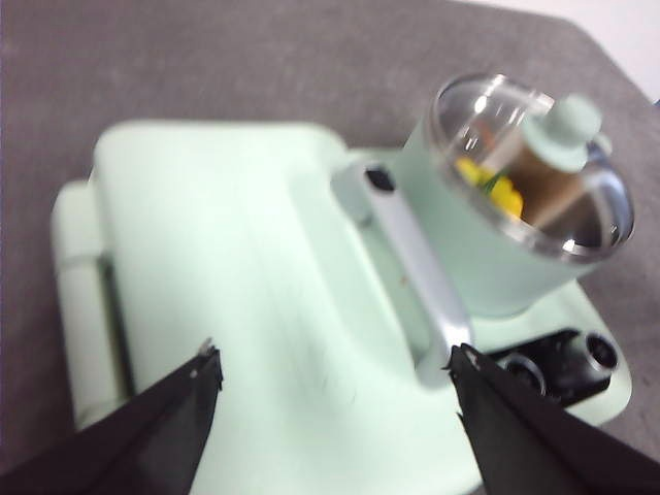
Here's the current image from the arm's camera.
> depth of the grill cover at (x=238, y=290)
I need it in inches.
9.7 inches
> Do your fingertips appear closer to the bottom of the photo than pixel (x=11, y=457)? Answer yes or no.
no
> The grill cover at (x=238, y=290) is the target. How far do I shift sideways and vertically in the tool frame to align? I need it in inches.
left by 2.1 inches; down by 1.4 inches
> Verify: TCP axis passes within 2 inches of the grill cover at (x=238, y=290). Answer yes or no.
no
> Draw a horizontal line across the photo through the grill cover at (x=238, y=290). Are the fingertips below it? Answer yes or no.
yes
